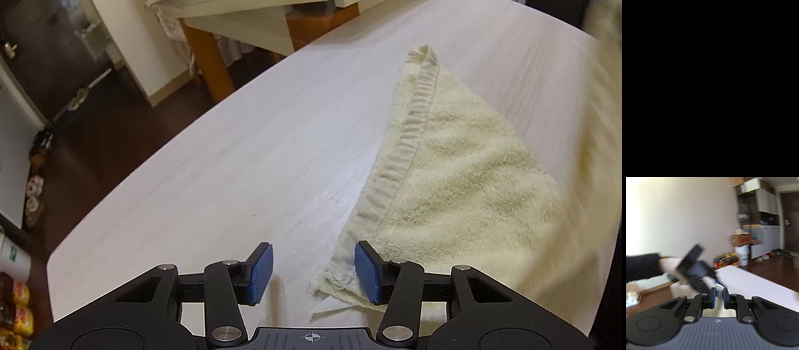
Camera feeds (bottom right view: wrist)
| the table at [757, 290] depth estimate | 13.7 inches |
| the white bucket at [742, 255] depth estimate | 82.6 inches |
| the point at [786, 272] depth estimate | 62.3 inches |
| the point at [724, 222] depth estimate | 79.0 inches |
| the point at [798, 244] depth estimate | 85.4 inches |
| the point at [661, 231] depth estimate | 59.7 inches |
